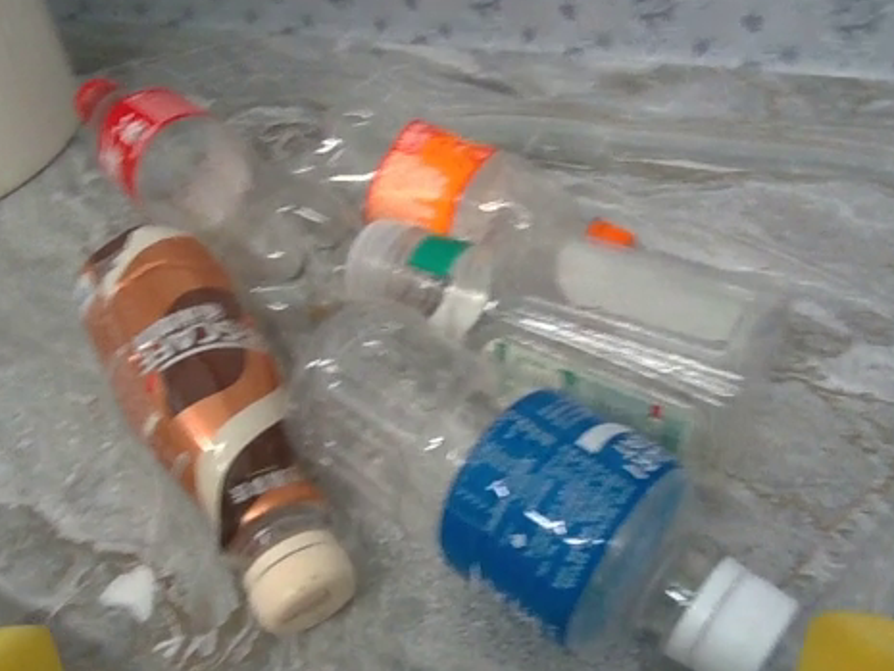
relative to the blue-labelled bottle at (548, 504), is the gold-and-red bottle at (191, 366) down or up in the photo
up
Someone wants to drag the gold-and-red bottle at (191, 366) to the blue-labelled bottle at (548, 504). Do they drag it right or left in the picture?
right
